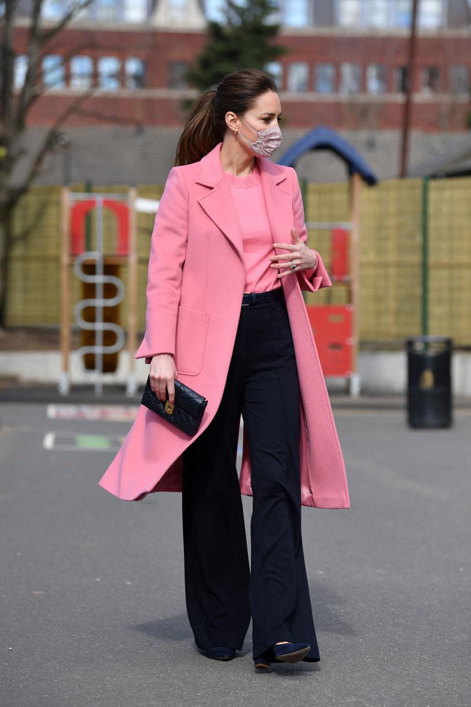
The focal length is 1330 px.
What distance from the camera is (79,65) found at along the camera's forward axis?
206ft

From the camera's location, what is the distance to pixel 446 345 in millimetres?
15203

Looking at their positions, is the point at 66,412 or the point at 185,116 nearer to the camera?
the point at 185,116

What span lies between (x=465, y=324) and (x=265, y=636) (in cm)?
1644

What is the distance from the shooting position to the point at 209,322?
471 centimetres

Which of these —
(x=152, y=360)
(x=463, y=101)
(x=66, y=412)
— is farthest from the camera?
(x=463, y=101)

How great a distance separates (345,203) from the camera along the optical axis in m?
21.1

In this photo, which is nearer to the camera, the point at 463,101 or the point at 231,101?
the point at 231,101

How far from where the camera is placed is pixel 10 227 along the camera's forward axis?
74.4 ft

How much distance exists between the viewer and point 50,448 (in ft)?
40.0

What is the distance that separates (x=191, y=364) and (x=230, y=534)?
657 mm

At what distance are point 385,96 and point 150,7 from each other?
41.8 feet

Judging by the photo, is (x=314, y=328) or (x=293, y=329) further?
(x=314, y=328)

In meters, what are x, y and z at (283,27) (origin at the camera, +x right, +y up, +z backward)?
(2.38, 16.18, -66.06)

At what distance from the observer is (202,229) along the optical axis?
186 inches

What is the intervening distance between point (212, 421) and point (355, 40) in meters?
63.0

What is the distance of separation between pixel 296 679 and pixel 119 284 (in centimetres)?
1557

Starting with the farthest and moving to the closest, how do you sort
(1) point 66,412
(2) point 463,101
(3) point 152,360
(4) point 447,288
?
(2) point 463,101 > (4) point 447,288 > (1) point 66,412 > (3) point 152,360

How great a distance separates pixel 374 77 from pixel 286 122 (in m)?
8.01

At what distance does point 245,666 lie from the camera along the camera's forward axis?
15.7ft

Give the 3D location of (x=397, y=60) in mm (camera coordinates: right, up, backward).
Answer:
(7729, 14016, -63562)

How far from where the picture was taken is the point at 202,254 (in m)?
4.73

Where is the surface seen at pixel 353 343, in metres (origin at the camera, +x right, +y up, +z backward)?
(1.69, 0.14, -19.02)
